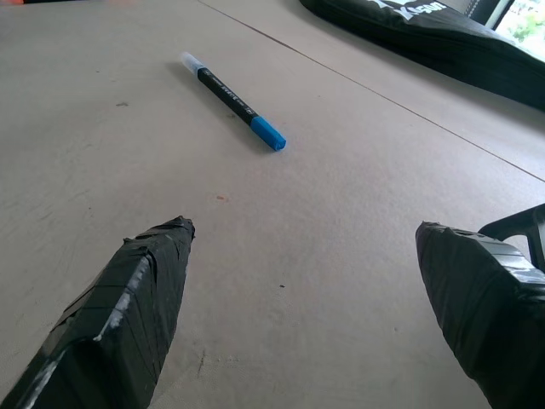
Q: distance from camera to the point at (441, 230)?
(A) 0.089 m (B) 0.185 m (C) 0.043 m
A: A
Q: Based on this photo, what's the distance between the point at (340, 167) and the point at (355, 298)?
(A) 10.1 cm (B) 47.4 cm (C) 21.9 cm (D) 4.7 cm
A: A
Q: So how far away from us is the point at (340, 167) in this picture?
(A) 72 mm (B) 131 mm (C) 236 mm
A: C
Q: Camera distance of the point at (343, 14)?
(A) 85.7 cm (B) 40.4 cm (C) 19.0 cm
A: B
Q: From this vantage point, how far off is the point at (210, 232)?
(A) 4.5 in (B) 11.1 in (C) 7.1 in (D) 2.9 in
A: C
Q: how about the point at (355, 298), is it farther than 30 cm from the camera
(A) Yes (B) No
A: B
